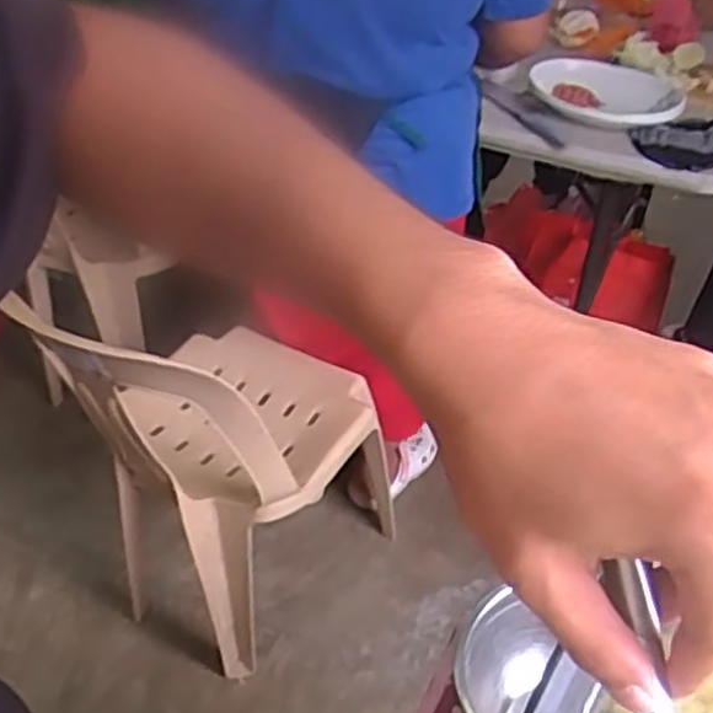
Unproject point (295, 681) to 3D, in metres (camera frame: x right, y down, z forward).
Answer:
(-0.109, 0.580, 1.439)

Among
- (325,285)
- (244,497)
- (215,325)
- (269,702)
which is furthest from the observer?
(215,325)

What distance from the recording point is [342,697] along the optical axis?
140.5 cm

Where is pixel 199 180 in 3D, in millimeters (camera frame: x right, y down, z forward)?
(-56, -63, 309)

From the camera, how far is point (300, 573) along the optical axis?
1.611m

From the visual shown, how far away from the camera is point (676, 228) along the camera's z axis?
4.445 feet

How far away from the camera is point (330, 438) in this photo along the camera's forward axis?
132.1 cm

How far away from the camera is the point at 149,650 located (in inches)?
58.33

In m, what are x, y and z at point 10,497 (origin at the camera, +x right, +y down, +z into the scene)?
(-0.711, 0.291, 1.705)

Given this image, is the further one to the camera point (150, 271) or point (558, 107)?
point (150, 271)

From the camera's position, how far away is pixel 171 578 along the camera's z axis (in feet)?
5.064

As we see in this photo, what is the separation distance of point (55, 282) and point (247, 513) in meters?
0.726

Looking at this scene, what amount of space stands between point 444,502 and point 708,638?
5.110 feet

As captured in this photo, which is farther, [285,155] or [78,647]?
[78,647]

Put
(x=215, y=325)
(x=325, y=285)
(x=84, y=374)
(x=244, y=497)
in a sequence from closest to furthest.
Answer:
1. (x=325, y=285)
2. (x=84, y=374)
3. (x=244, y=497)
4. (x=215, y=325)

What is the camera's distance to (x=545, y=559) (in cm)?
22.9

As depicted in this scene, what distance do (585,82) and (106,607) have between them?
127.8 cm

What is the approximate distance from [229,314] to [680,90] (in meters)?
0.873

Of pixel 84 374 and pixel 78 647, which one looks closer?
pixel 84 374

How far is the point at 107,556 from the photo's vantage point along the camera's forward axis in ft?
5.286

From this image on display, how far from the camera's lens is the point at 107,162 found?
336 mm

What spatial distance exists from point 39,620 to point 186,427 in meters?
0.496

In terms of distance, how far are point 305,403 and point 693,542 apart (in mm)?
1205
